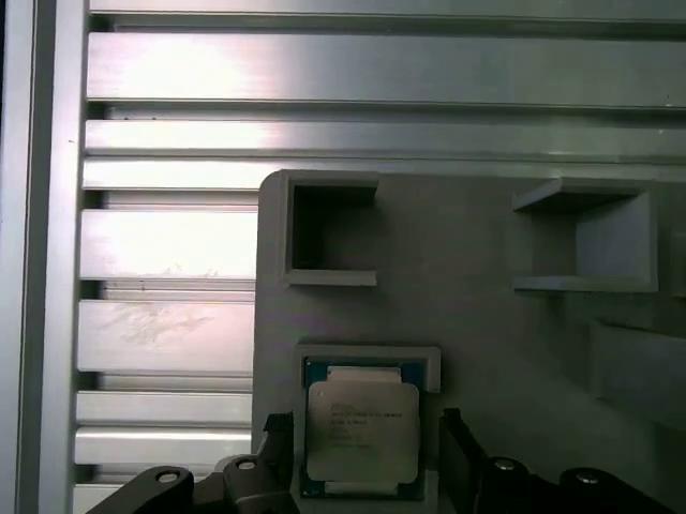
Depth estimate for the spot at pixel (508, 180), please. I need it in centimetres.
roughly 18.1cm

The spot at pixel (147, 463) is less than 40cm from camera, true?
yes

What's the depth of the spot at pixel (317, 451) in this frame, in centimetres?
roughly 16.1cm

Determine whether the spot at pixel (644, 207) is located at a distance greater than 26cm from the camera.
no

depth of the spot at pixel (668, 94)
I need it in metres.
roughly 0.189m

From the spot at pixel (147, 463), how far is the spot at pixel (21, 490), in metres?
roughly 0.055m

